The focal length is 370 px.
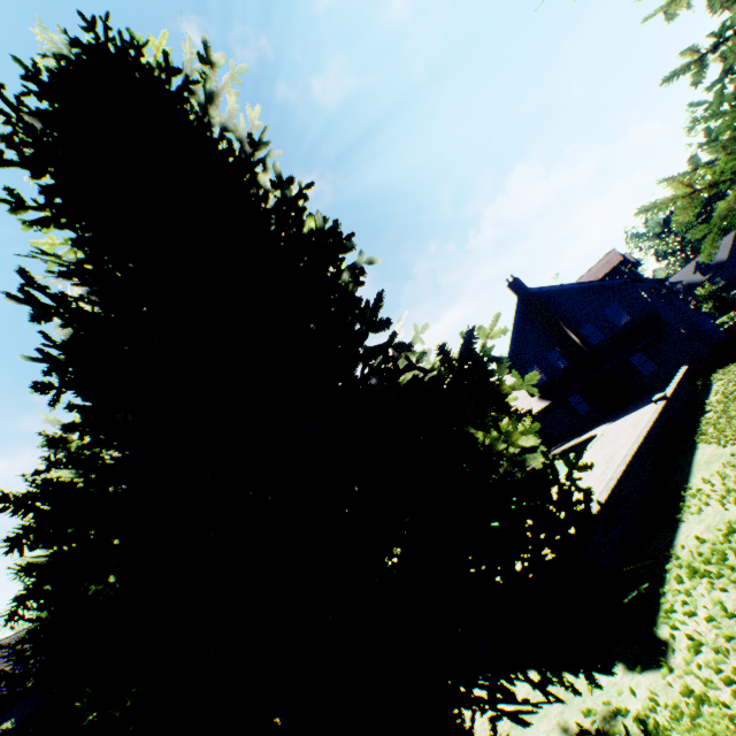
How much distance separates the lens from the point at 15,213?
4586mm

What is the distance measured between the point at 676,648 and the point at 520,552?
2.79 meters

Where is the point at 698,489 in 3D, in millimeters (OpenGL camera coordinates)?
(6335, -2325, -7051)

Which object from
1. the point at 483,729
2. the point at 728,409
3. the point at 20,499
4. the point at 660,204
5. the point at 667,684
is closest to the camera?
the point at 20,499

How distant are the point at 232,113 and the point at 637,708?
8.83 metres

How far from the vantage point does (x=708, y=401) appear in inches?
495

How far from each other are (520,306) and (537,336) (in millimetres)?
2773

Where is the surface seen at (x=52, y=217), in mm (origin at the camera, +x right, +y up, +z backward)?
(-4098, 1948, -4777)

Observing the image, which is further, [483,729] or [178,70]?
[178,70]

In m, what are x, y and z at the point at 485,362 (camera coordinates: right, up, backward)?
(1.07, 0.05, -3.35)

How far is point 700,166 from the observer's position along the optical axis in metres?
3.47

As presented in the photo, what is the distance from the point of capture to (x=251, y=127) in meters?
5.82

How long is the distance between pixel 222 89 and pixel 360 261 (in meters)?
3.57

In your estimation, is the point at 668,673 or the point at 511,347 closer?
the point at 668,673

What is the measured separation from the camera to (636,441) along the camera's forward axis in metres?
9.52

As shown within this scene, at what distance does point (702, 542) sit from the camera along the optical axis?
5.43 meters

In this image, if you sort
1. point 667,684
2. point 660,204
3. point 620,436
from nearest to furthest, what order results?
point 660,204
point 667,684
point 620,436

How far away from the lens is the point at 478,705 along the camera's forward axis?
1971 millimetres

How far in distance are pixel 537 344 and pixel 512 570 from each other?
29.3 m

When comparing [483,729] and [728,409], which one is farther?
[728,409]

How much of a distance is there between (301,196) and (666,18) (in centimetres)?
354

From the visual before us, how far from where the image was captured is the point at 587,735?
3.67 m

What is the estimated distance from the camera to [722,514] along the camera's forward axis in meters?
5.80
